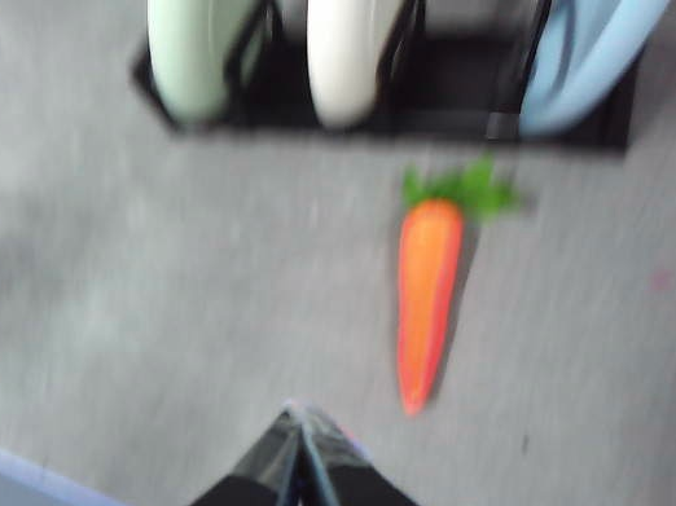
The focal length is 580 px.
How far away along the pointing direction is the carrot at (430, 291) from the gripper fingertips? Round it. 24 cm.
Need to know: does aligning with the carrot at (430, 291) require a leftward move of the jaws? Reply YES or NO. NO.
